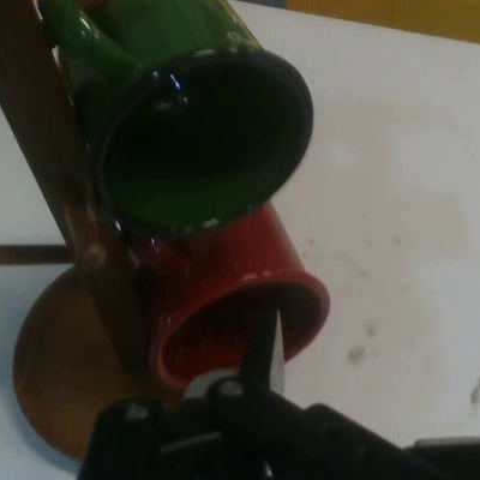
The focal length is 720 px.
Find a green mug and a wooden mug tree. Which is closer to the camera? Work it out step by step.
Green mug: pixel (193, 117), depth ≈ 33.3 cm
Wooden mug tree: pixel (82, 345), depth ≈ 44.6 cm
Compare the depths: 33.3 < 44.6
Closer to the camera: green mug
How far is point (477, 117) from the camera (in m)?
0.583
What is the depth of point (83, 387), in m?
0.432
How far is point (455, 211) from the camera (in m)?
0.531
